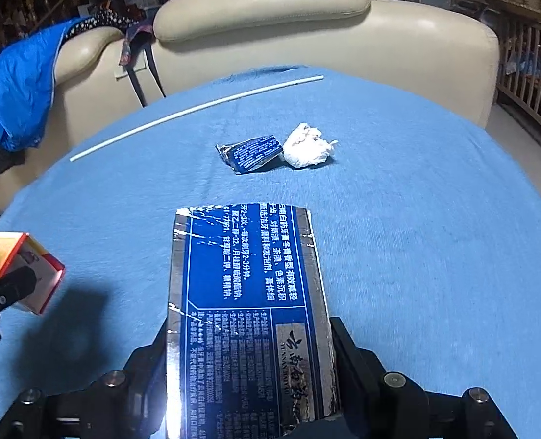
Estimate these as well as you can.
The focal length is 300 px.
[INFO] closer: point <413, 88> or point <97, 7>: point <413, 88>
[INFO] closer: point <24, 366> or point <49, 311>: point <24, 366>
[INFO] point <471, 312>/point <447, 139> farther from lens: point <447, 139>
[INFO] camera depth of point <429, 28>: 0.511 m
[INFO] true distance point <413, 88> to point <97, 7>: 3.337 m
[INFO] distance from point <429, 28> to point <24, 366>: 0.897 m
